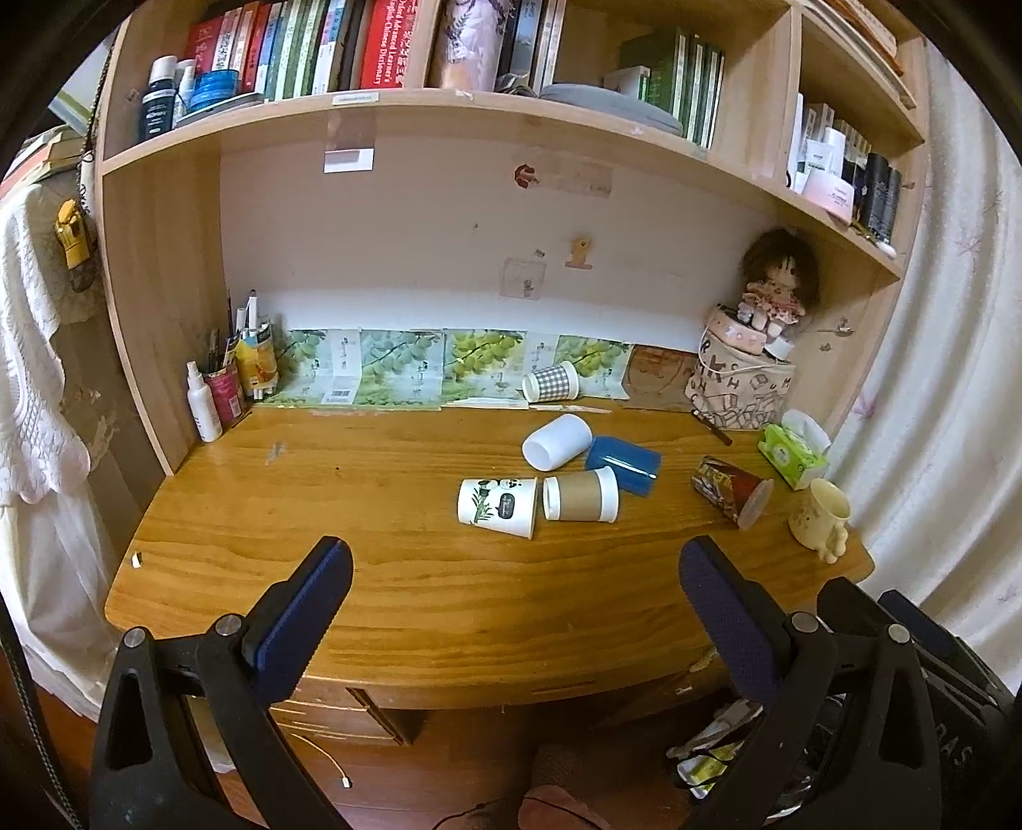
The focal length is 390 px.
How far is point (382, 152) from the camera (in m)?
0.470
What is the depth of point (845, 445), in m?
0.565
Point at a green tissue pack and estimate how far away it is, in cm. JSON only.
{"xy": [793, 451], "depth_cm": 57.6}
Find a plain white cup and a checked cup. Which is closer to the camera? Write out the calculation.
Plain white cup: at (556, 441), depth ≈ 53.1 cm
Checked cup: at (551, 382), depth ≈ 66.8 cm
Depths: 53.1 < 66.8
Closer: plain white cup
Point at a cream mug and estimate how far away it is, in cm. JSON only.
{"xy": [819, 518], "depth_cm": 43.4}
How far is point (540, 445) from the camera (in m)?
0.524
